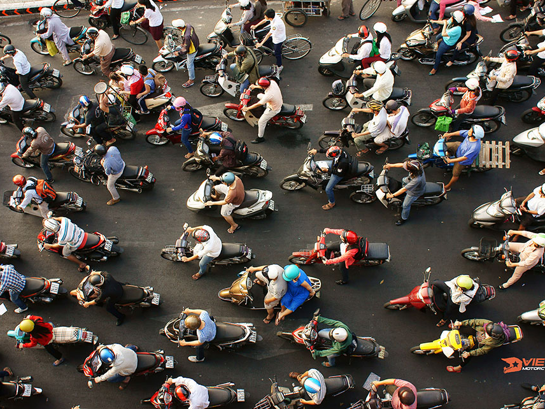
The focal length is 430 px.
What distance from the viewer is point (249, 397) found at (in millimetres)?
8720

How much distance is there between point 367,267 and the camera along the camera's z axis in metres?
10.2

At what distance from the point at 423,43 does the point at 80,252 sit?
11.6 m

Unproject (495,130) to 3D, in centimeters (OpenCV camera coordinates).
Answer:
(622, -207, 1207)

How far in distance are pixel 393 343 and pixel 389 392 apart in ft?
4.66

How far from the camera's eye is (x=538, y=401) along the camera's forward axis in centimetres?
750

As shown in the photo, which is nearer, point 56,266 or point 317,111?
point 56,266

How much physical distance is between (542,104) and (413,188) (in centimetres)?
491

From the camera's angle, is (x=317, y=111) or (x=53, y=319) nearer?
(x=53, y=319)

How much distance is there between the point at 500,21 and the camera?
1496 cm

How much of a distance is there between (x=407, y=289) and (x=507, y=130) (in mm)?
5986

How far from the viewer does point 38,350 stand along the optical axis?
30.9ft

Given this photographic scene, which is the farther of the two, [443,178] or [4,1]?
[4,1]

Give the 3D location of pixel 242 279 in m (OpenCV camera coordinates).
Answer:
(-0.63, 1.60, 9.15)

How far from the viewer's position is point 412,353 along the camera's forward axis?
29.5ft

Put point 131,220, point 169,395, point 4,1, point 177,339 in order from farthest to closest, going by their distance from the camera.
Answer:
1. point 4,1
2. point 131,220
3. point 177,339
4. point 169,395

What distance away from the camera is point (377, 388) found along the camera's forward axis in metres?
8.57

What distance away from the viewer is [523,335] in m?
9.12

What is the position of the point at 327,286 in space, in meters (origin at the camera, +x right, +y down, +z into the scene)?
(1.27, 1.88, 9.94)

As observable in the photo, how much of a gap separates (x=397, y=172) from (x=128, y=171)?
7062 millimetres

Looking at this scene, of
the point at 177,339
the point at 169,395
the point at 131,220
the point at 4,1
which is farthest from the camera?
the point at 4,1

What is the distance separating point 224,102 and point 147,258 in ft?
18.4

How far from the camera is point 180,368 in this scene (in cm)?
910
